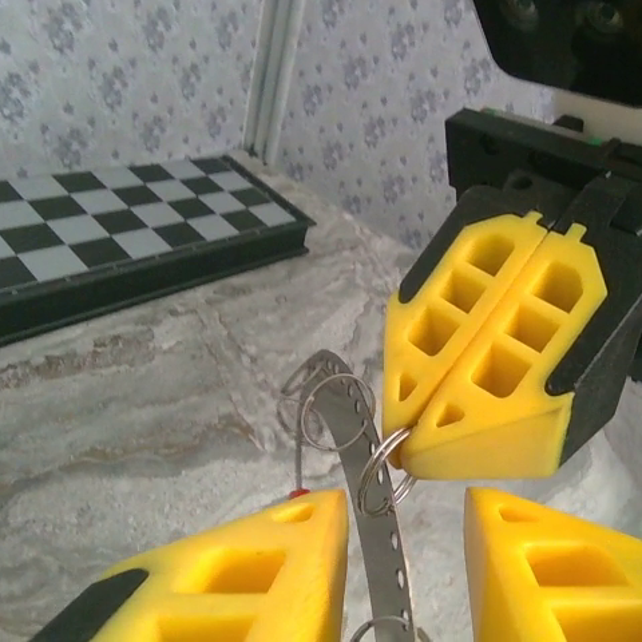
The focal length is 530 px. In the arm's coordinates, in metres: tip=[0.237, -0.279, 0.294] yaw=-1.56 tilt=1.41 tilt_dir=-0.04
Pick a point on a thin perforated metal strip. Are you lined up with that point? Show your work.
Thin perforated metal strip: pixel (367, 514)
Spot straight below the gripper: below the image
Error right in the image ≈ -0.001 m
Error up in the image ≈ 0.018 m
Image right, in the arm's axes = (cos(yaw), sin(yaw)) = (cos(-1.56), sin(-1.56)) = (0.011, -1.000)
Image up, in the arm's axes = (-sin(yaw), cos(yaw)) = (1.000, 0.011)
Move = error right × image right + error up × image up = -0.001 × (0.011, -1.000) + 0.018 × (1.000, 0.011) = (0.018, 0.001) m
Goal = tip + move = (0.237, -0.279) + (0.018, 0.001) = (0.255, -0.278) m
Length of the move = √(0.018² + 0.001²) = 0.018 m
Lined up (within 0.02 m)? 0.018 < 0.02, so yes
